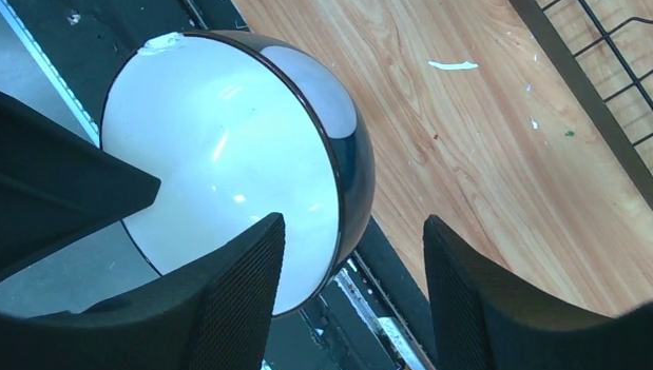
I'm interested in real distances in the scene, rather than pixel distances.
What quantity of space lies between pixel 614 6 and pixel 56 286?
0.49m

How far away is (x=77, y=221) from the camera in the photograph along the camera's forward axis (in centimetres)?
18.4

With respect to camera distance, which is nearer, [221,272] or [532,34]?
[221,272]

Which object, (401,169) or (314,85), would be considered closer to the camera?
(314,85)

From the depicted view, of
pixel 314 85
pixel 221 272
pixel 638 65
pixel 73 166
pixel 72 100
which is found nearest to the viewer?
pixel 221 272

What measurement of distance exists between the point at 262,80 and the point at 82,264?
0.32 metres

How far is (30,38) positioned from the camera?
37.9 cm

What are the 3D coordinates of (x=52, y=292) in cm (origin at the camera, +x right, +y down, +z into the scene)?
(-23.7, 9.3, 42.1)

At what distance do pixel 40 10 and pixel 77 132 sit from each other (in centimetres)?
9.7

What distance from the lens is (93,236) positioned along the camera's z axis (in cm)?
41.0

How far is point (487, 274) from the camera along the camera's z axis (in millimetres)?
91

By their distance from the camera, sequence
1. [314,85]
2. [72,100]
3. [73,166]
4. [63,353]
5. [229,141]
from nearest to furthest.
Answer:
[63,353] → [314,85] → [73,166] → [229,141] → [72,100]

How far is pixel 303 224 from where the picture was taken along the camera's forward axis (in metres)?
0.19

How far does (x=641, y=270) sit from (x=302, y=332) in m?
0.27

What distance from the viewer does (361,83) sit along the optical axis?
32.9 cm

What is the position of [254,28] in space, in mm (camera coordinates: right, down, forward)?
(-52, -116, 337)

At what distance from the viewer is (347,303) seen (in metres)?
0.38

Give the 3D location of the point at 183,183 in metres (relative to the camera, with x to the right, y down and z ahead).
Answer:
(-0.064, -0.001, 0.213)

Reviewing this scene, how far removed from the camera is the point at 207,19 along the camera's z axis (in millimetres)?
347

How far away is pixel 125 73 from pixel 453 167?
231 mm

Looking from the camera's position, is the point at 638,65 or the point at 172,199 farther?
the point at 638,65

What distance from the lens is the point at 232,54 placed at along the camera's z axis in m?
0.16

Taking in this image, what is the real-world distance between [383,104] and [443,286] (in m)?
0.25
